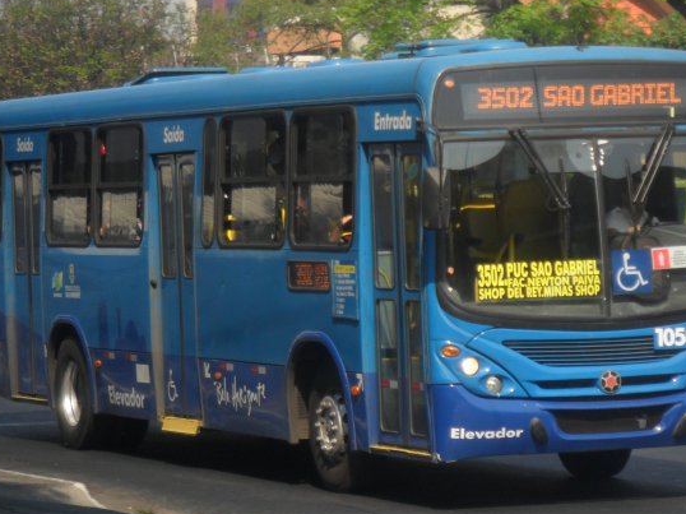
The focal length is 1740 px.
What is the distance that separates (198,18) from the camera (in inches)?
2418

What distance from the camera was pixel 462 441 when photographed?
10596 millimetres

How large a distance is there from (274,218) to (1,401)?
32.6ft

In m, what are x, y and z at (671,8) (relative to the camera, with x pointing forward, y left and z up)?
(53.32, -10.08, 7.63)

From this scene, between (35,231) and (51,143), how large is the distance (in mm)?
879

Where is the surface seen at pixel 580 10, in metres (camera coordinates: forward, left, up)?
(44.23, -6.05, 6.27)

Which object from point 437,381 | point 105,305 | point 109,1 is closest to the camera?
point 437,381

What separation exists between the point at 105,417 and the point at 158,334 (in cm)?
191

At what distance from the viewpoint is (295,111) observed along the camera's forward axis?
40.8 ft

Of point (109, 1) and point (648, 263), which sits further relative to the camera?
point (109, 1)

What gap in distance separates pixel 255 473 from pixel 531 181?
4.13 meters

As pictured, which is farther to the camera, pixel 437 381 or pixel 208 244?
pixel 208 244

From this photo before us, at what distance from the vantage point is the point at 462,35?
49.4 metres

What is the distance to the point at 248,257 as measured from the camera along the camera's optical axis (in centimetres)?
1293

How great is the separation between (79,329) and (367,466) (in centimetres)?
464

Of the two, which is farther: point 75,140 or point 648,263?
point 75,140

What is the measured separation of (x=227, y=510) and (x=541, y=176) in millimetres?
2949

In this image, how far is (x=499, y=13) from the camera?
150 ft

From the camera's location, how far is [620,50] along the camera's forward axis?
37.4 ft

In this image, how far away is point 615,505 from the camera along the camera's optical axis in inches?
435

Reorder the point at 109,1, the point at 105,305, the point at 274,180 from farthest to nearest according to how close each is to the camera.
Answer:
the point at 109,1, the point at 105,305, the point at 274,180

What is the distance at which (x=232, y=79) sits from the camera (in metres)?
13.4

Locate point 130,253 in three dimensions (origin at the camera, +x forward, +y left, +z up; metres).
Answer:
(14.76, 1.80, 0.03)
